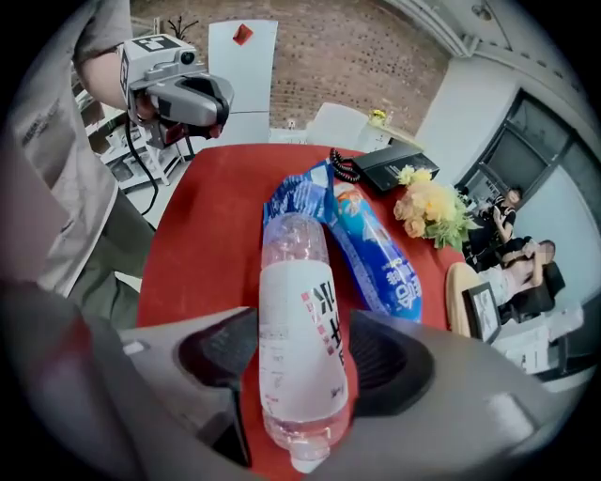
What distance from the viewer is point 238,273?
0.162 m

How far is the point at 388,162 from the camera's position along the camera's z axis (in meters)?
0.276

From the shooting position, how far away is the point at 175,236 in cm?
17.0

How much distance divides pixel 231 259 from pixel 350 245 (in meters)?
0.144

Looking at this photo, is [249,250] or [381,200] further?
[381,200]

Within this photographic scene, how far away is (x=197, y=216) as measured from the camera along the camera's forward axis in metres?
0.193

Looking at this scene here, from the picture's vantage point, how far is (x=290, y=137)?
1657mm

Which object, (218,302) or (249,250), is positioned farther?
(249,250)

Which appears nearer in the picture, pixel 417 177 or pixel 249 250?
pixel 249 250

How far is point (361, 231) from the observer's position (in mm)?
138

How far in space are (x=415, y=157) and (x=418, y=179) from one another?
13.2 cm

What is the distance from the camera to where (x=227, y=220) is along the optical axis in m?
0.198

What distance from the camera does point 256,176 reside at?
264 millimetres

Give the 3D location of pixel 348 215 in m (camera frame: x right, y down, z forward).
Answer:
(0.052, -0.027, 0.149)

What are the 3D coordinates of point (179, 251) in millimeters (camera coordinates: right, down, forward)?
(-169, 16, 161)

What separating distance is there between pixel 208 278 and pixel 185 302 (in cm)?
4.1

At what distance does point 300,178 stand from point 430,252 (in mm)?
285
